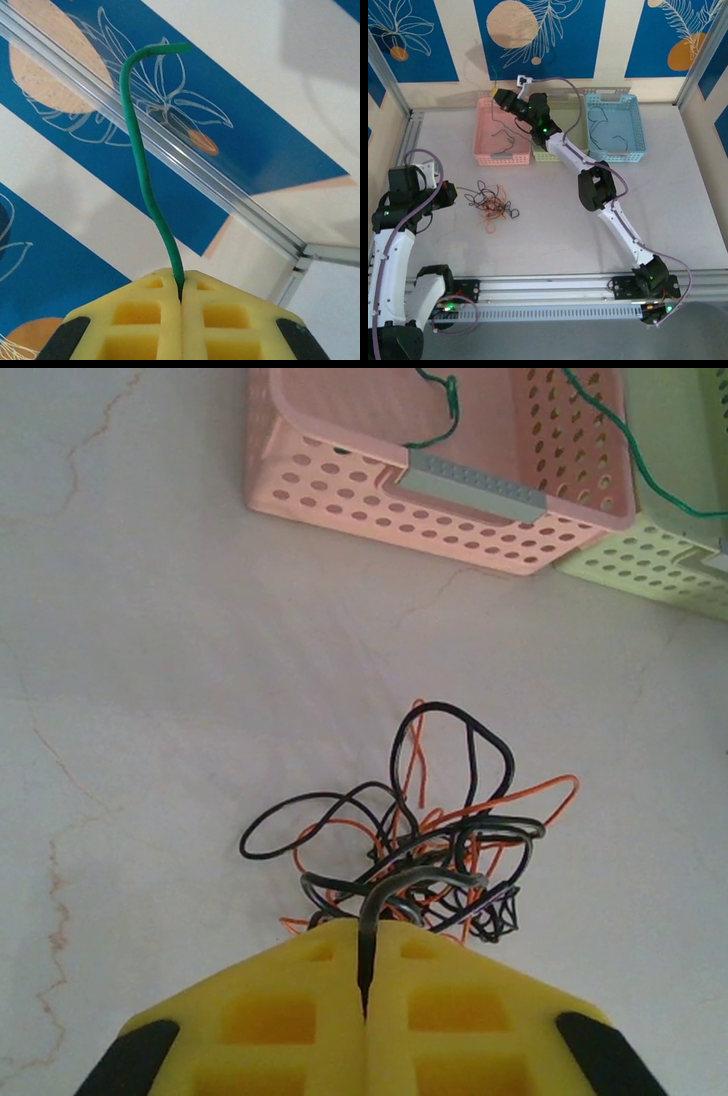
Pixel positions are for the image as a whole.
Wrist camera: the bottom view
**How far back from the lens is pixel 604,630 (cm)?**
Depth: 41.6 centimetres.

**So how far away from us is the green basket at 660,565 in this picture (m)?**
It's 0.387 metres away.

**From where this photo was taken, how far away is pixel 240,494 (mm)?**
Pixel 240,494 sits about 322 millimetres away.

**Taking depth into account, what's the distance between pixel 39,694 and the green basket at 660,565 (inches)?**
I'd say 14.6 inches.

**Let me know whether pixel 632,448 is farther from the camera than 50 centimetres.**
No

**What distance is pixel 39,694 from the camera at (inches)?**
Close to 10.1 inches.

